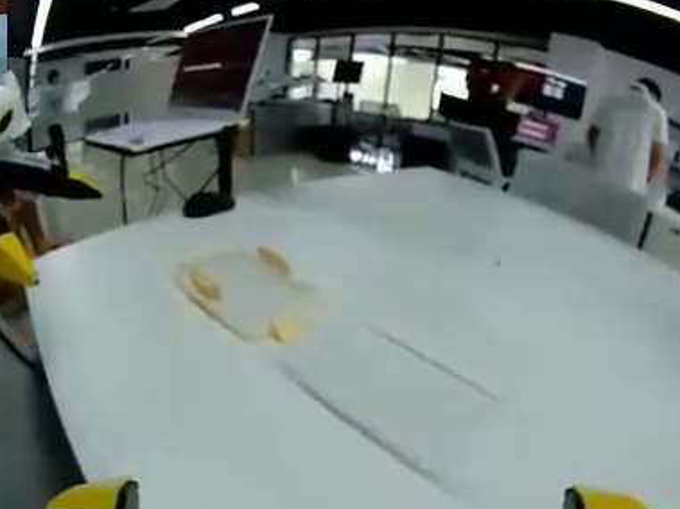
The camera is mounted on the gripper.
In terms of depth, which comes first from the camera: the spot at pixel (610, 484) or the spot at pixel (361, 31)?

spot at pixel (610, 484)

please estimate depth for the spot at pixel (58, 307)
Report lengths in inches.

14.2

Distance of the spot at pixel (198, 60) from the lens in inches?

32.3

